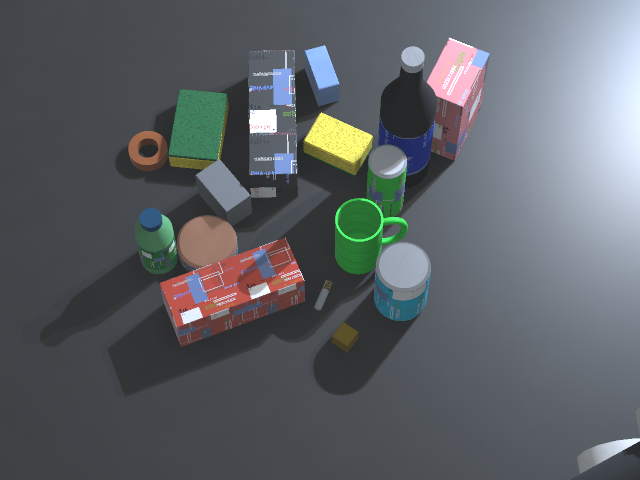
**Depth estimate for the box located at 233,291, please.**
2.20 metres.

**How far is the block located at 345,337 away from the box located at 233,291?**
0.17 metres.

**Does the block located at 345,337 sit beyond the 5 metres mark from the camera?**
Nope.

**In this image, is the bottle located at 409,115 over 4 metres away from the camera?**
Nope.

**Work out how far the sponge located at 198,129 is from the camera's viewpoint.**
2.35 metres.

